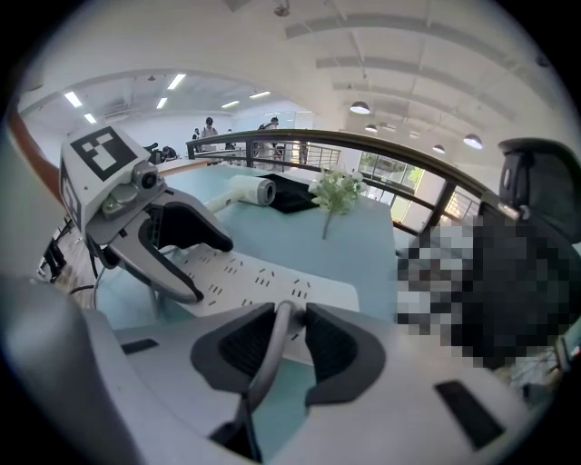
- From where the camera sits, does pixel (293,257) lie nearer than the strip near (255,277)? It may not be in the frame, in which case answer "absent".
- no
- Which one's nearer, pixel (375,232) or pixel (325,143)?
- pixel (375,232)
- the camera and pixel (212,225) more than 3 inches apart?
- yes
